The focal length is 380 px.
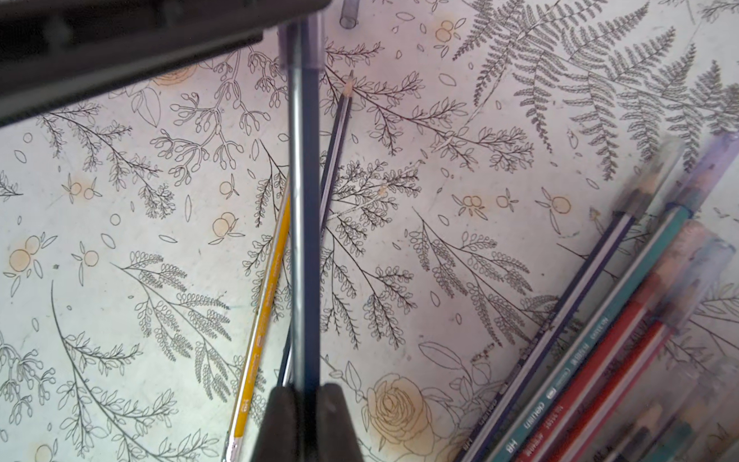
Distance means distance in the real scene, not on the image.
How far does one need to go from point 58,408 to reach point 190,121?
15.4 centimetres

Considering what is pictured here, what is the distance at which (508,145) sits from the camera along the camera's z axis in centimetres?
21.2

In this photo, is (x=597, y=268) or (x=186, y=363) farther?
(x=597, y=268)

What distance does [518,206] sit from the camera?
0.206 m

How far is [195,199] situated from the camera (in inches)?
7.62

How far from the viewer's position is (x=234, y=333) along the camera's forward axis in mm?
184

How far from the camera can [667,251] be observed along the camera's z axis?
0.201m

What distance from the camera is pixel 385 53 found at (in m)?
0.216

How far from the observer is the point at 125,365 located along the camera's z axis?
17.7 centimetres

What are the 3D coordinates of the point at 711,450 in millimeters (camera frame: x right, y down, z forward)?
(139, 84, 194)

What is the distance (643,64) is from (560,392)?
0.166 m

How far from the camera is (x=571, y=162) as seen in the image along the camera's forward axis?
213 mm

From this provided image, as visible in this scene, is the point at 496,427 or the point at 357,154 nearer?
the point at 496,427

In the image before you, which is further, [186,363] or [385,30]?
[385,30]

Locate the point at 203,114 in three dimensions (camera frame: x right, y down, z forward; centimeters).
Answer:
(-9.7, -6.3, 20.2)

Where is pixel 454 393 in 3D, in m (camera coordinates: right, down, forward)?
(0.036, 0.068, 0.188)

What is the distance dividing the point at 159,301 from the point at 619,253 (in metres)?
0.228

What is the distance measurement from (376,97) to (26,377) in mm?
230

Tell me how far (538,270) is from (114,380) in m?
0.214

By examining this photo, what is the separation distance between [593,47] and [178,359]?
10.59 inches

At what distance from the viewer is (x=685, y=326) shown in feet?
0.666
